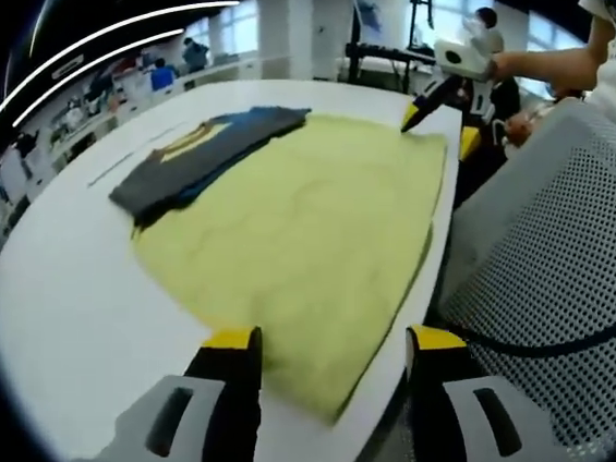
### Depth to the yellow template located at 301,236, please. (Unit: meters)
0.180

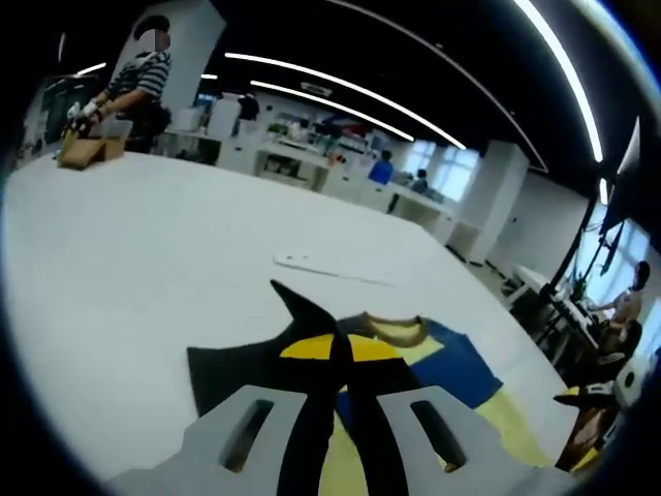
### Depth to the thin white strip located at 331,269, please. (Unit: meters)
0.439

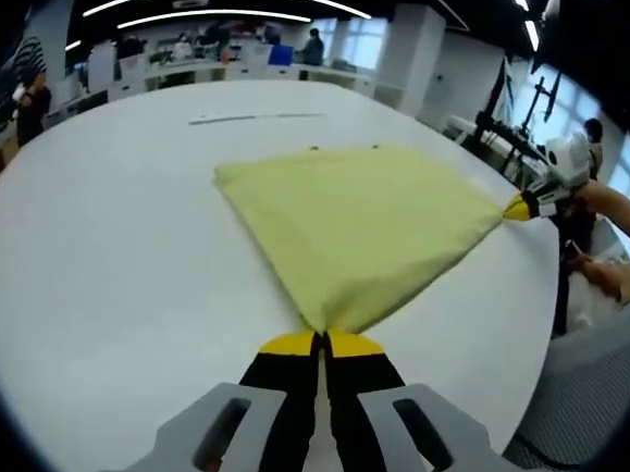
### Depth to the soft yellow folded cloth garment located at 359,222, please. (Unit: meters)
0.197

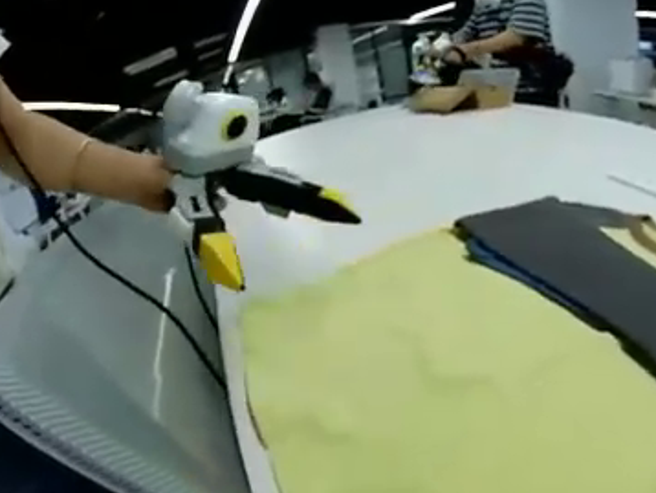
### Depth to the template located at 468,424, please. (Unit: meters)
0.184

